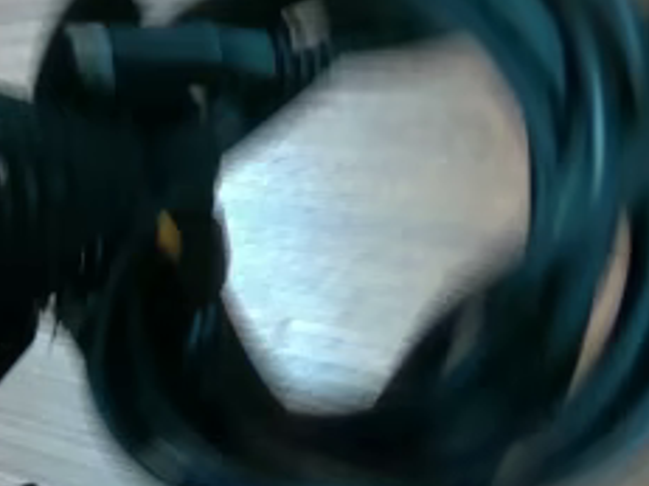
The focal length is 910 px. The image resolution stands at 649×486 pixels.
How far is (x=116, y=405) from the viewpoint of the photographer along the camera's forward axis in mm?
170

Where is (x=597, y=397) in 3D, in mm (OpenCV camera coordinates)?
(48, 27, 167)

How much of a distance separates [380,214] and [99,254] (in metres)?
0.210

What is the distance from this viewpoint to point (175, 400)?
0.170 m

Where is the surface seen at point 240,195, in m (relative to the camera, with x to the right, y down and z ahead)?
(-0.037, -0.021, 0.394)

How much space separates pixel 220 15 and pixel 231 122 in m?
0.020

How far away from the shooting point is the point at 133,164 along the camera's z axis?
0.540 ft

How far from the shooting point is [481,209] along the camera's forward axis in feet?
1.140

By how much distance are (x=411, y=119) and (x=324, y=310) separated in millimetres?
84

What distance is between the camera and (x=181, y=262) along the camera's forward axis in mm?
178

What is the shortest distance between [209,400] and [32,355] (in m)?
0.271

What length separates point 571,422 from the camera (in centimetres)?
16.6

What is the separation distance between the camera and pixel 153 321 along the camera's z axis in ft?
0.567

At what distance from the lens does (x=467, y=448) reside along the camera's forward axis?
16.0 centimetres

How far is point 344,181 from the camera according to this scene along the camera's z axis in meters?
0.375

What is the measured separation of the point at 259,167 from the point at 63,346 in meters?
0.124

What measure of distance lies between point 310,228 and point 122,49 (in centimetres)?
22.3

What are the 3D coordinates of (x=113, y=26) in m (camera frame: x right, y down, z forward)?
(-0.037, -0.038, 0.158)
